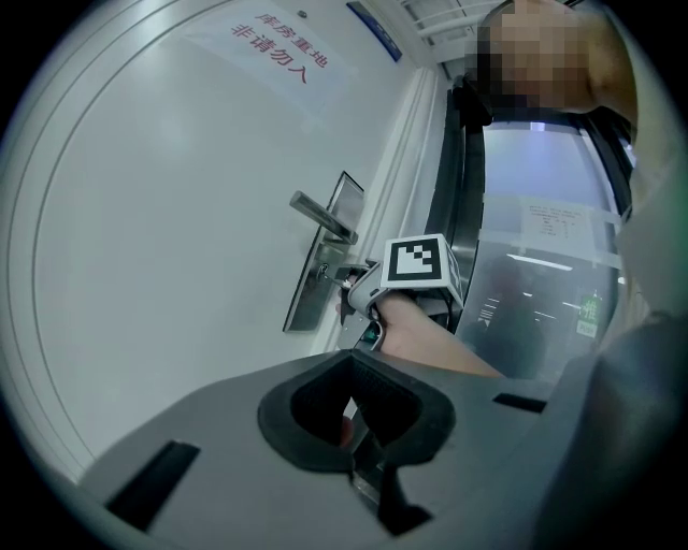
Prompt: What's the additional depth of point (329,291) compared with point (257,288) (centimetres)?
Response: about 9.4 centimetres

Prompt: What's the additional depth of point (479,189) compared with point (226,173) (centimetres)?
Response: about 38.9 centimetres

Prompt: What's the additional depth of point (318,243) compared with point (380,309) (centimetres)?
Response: about 11.8 centimetres

